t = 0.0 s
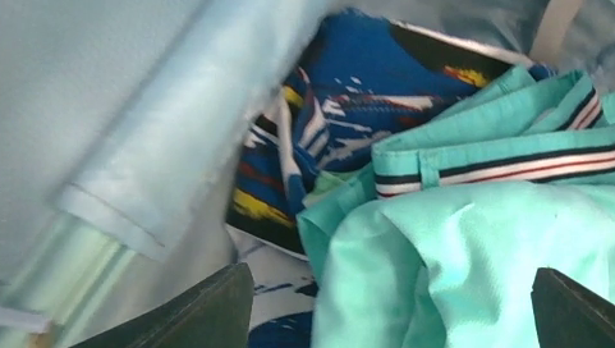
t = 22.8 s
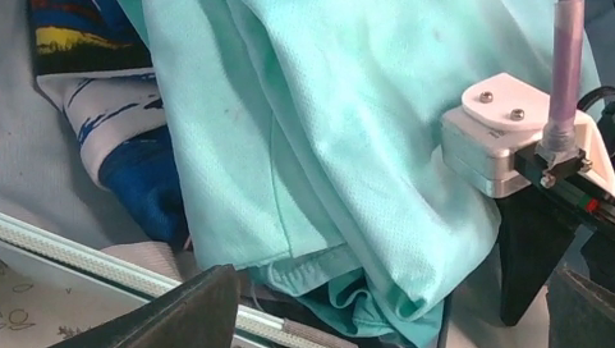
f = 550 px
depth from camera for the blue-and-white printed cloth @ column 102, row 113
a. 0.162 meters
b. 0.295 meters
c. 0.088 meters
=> b
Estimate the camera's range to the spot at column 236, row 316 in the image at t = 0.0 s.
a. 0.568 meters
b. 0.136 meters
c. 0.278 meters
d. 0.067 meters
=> b
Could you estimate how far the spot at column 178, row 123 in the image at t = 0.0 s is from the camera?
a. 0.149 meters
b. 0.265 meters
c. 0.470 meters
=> b
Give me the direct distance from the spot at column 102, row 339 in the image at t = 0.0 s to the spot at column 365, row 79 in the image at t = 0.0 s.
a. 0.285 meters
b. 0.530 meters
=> a
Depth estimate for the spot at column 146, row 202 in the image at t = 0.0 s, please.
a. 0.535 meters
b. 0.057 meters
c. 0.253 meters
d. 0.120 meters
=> c
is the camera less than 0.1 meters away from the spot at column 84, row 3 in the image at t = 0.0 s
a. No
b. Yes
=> a
